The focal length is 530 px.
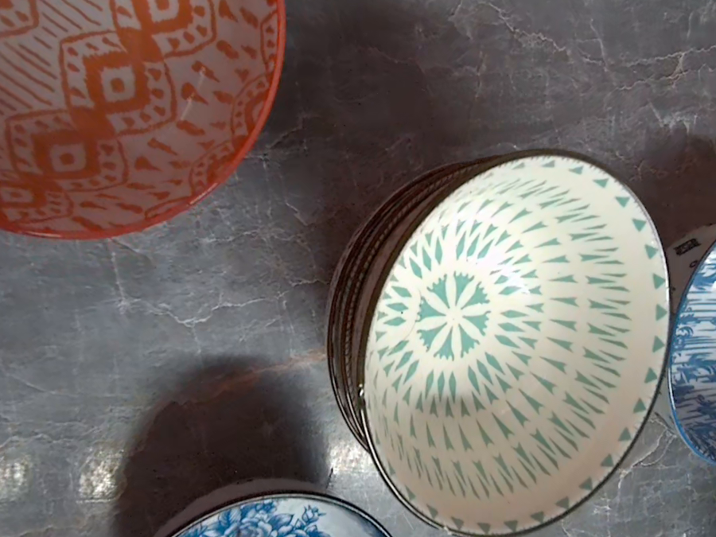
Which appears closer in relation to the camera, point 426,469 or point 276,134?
point 426,469

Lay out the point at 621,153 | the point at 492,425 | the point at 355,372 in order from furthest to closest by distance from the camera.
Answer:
the point at 621,153 > the point at 492,425 > the point at 355,372

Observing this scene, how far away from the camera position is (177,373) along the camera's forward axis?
218 millimetres

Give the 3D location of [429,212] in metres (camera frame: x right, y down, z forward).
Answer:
(0.019, -0.014, 0.145)

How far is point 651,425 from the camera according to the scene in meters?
0.317

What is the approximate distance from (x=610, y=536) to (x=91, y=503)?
286 mm

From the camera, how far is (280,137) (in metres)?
0.222

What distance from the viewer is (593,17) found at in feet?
0.879

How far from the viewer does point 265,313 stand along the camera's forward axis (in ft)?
0.749

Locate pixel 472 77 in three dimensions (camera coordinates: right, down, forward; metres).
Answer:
(0.052, -0.081, 0.249)

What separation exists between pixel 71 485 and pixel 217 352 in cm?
7.4

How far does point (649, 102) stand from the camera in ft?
0.939

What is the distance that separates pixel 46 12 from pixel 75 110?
0.100 feet

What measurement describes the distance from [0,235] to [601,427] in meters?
0.225

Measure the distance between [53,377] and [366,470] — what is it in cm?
14.0

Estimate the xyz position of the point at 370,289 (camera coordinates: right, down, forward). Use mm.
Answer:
(3, 6, 149)

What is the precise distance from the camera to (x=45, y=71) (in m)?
0.183

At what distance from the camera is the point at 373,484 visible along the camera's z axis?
0.843 feet

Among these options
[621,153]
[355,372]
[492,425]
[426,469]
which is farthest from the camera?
[621,153]

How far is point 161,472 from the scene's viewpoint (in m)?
0.221

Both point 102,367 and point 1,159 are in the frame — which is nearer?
point 1,159

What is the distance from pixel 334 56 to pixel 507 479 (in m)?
0.169
